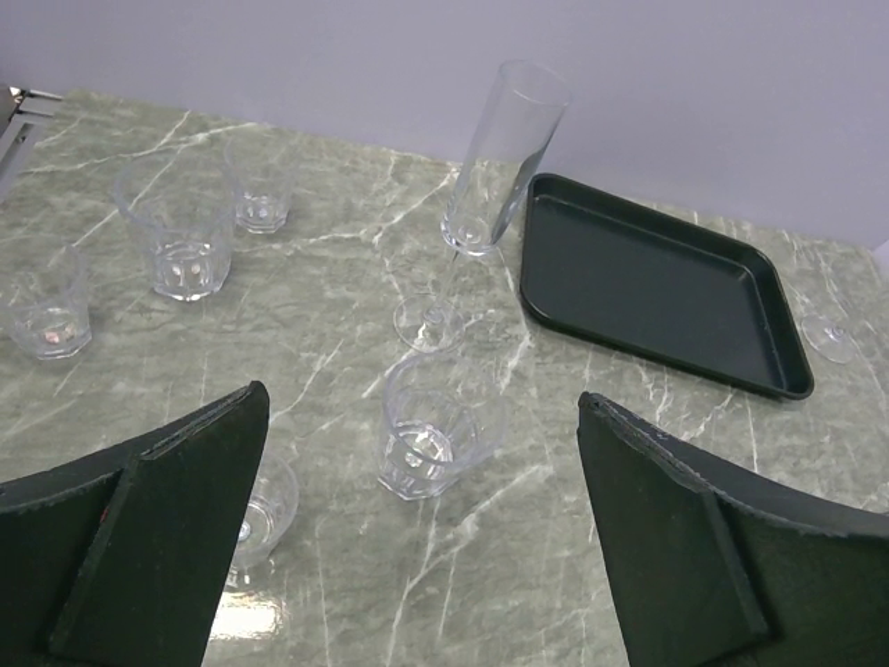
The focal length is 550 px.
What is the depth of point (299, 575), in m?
0.355
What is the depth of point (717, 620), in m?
0.074
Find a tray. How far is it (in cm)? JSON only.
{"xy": [641, 281], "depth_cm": 63.5}
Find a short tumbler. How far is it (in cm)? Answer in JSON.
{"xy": [442, 403], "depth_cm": 45.6}
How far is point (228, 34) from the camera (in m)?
0.533
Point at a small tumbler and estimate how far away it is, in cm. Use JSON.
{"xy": [177, 195], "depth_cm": 49.1}
